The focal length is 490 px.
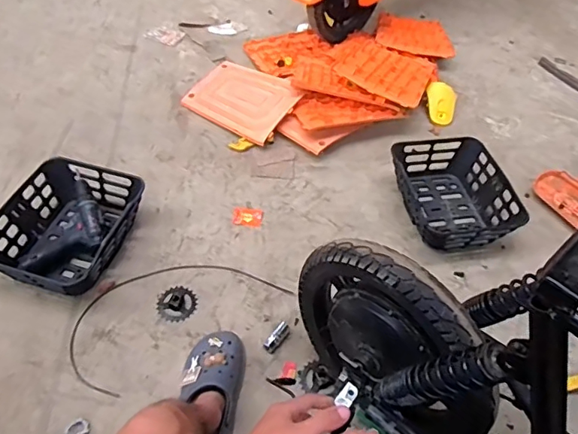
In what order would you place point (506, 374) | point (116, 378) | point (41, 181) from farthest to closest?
point (41, 181)
point (116, 378)
point (506, 374)

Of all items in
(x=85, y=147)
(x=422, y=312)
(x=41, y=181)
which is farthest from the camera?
(x=85, y=147)

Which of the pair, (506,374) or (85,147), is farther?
(85,147)

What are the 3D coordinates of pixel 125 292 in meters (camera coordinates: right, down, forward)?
(-0.368, 0.171, 1.104)

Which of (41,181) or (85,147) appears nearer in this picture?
(41,181)

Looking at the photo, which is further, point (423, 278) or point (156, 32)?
point (156, 32)

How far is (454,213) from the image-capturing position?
51.45 inches

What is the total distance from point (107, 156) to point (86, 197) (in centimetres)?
21.8

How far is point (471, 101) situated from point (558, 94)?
1.123ft

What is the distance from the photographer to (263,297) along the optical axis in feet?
3.67

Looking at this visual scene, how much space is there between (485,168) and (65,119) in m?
1.22

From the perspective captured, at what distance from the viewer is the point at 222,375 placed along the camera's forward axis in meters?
0.93

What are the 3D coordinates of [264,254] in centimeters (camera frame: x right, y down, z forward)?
(-5.9, 9.3, 120.5)

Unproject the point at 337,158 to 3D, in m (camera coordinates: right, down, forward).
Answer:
(0.140, -0.170, 1.433)

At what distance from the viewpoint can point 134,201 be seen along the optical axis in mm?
1149

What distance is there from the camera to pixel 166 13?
75.35 inches

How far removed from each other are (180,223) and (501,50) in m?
1.47

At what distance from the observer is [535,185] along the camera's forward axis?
4.524 ft

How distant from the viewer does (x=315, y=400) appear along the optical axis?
21.69 inches

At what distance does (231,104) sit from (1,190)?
2.208ft

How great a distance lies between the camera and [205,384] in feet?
2.95

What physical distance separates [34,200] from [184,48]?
32.40 inches

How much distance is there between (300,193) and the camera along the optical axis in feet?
4.38
